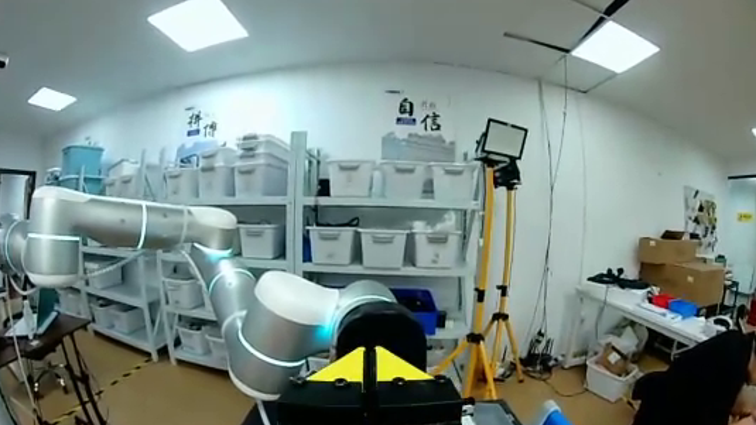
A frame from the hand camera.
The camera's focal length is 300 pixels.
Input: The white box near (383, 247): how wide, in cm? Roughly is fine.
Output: 25 cm
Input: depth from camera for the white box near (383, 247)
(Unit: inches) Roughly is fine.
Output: 69 in
